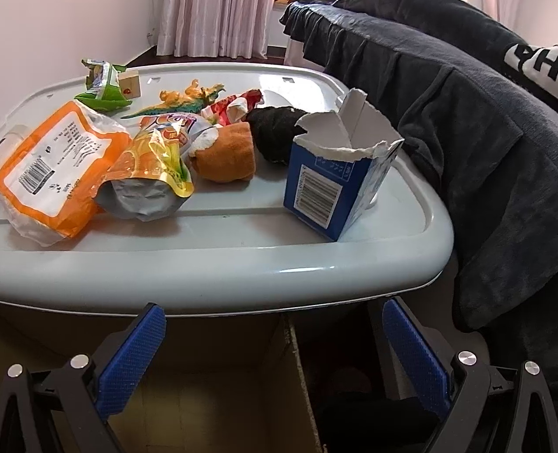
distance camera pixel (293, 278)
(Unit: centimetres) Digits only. 16.4
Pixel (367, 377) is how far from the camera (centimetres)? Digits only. 41.3
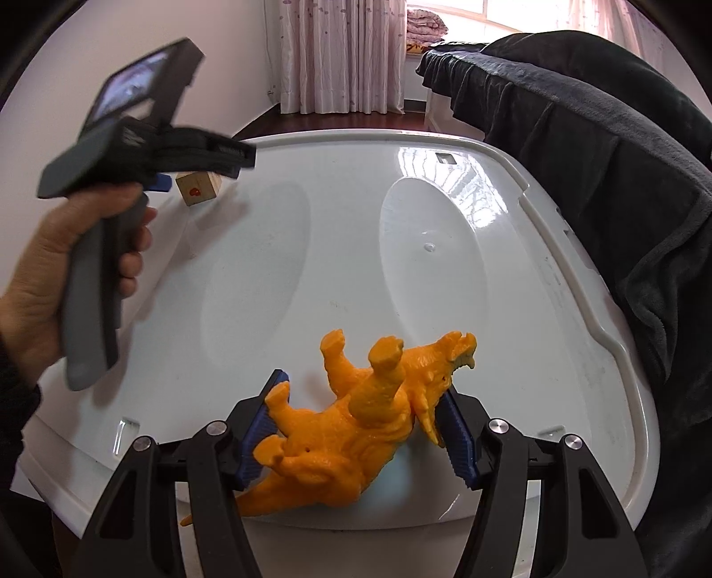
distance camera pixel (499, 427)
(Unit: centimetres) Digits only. 7.0
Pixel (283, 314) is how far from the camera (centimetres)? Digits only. 14.9
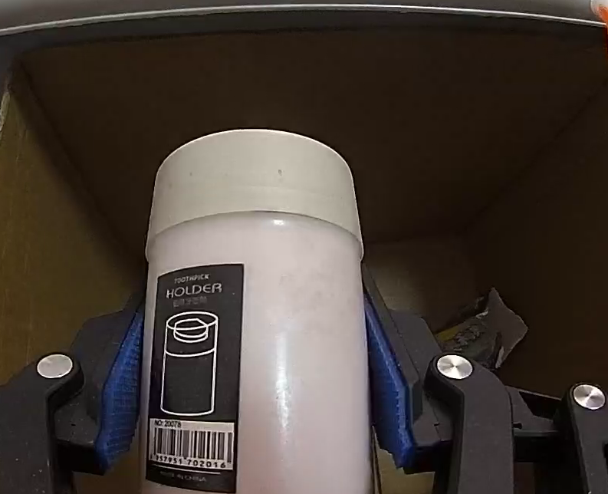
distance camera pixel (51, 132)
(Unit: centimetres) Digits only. 22.2
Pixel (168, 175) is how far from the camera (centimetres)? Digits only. 9.7
